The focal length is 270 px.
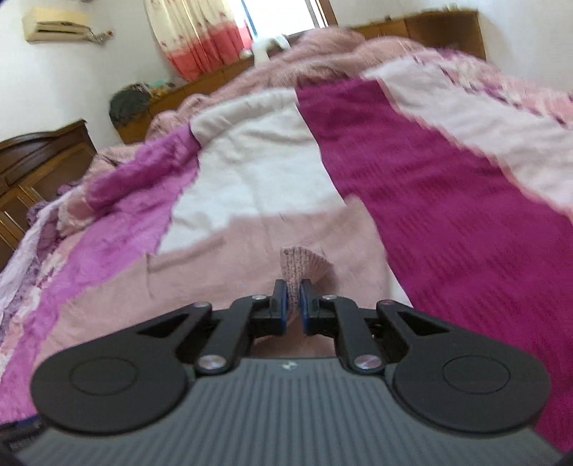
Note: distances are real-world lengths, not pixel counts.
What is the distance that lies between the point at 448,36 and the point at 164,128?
2049 mm

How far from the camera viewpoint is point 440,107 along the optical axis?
1.253 feet

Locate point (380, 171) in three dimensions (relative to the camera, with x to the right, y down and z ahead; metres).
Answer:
(0.107, -0.061, 0.306)

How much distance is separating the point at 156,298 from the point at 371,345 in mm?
276

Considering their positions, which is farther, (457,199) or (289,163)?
(289,163)

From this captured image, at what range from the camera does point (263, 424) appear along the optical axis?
0.038 m

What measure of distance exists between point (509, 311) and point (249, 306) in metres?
0.162

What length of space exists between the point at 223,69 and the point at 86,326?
219.1 centimetres

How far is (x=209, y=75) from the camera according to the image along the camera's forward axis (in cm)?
192.8

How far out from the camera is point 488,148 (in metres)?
0.252

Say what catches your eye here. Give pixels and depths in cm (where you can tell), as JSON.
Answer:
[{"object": "garment", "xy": [214, 258], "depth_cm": 28.7}, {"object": "air conditioner", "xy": [53, 23]}]

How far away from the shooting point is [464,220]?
20.1cm

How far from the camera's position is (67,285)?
1.277 ft

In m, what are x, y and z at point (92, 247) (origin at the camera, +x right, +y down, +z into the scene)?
(-0.457, 0.060, 0.487)

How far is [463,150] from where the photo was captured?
0.270 metres

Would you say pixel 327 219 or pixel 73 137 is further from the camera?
pixel 73 137

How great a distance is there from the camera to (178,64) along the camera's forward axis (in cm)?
198.7

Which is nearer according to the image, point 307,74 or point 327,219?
point 327,219
